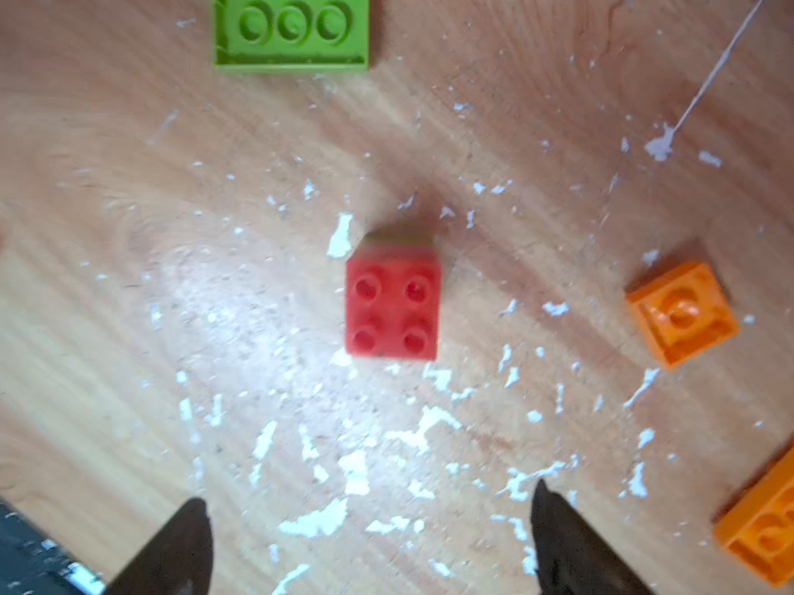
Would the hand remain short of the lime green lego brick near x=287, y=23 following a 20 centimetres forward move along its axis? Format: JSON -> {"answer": false}
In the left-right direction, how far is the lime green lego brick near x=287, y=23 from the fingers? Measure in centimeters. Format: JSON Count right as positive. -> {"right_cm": -3.7}
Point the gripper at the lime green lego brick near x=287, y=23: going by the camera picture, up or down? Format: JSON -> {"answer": "up"}
